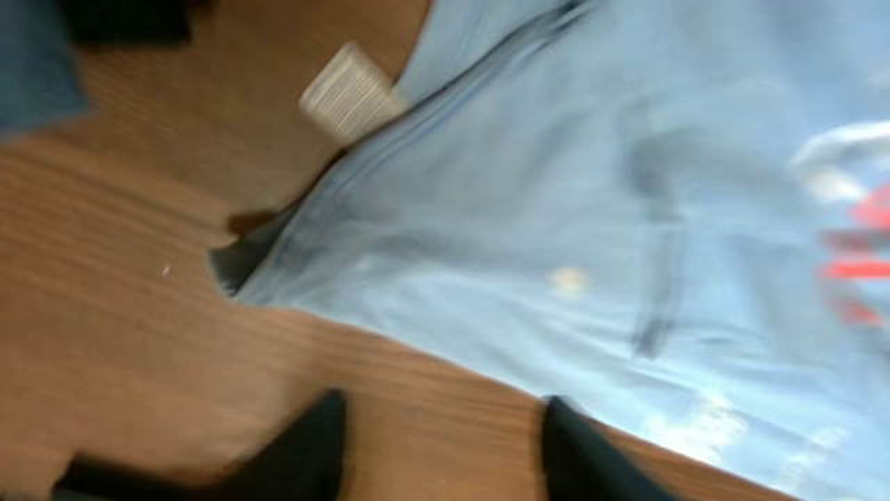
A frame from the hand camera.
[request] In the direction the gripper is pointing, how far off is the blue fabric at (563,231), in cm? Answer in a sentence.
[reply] The gripper's remaining advance to be level with the blue fabric at (563,231) is 9.9 cm.
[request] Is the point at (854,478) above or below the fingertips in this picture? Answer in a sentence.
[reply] In the picture, the point at (854,478) is below the fingertips.
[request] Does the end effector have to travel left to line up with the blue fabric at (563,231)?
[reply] No.
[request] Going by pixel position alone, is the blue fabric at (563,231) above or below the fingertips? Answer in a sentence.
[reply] In the picture, the blue fabric at (563,231) is above the fingertips.
